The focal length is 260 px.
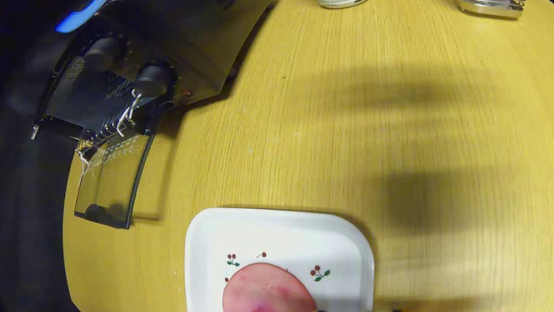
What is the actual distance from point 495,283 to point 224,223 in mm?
205

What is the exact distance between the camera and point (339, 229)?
0.501 ft

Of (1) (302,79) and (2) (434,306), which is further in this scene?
(1) (302,79)

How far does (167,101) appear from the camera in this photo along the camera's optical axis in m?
0.27

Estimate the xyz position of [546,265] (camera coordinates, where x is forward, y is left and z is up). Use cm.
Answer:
(7.6, -15.9, -6.8)

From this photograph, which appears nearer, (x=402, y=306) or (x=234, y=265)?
(x=402, y=306)

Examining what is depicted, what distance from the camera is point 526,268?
0.08 metres

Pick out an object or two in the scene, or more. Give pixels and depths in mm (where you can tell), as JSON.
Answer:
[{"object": "round wooden table", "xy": [480, 178], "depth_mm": 122}, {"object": "toaster oven", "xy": [166, 51]}, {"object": "food", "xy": [265, 302], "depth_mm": 160}, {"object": "white square plate", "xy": [279, 240], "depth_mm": 174}]

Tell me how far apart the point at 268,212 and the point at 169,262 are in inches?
5.85

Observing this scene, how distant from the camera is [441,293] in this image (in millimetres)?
110

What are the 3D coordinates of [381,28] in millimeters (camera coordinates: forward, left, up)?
(205, -83, 146)

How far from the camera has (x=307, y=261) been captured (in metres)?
0.16

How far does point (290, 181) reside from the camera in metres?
0.19

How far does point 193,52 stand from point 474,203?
26.1 centimetres

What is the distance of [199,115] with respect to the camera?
11.30 inches

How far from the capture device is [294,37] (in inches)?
10.18

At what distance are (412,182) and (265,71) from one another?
19.0cm
